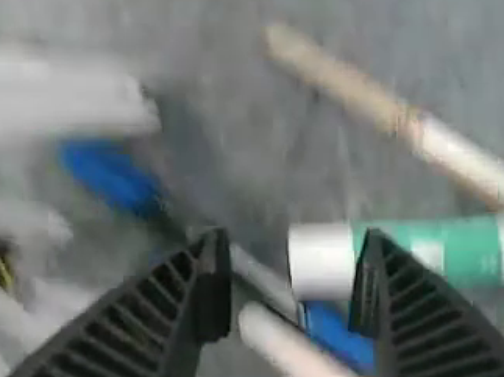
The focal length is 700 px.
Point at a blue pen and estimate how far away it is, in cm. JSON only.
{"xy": [110, 175], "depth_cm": 27.0}
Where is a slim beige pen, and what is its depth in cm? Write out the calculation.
Position in the image: (414, 131)
Endpoints: (414, 153), (436, 117)
Span in the image = √((436 − 414)² + (153 − 117)²) = 42 px
Real span ≈ 1.6 cm
Depth = focal length × real span ÷ span in the image = 700 × 1.6 ÷ 42 = 26.7 cm
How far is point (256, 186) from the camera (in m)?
0.266
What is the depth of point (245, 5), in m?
0.301
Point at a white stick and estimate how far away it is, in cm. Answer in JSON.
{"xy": [305, 368], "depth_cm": 23.5}
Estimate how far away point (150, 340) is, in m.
0.101
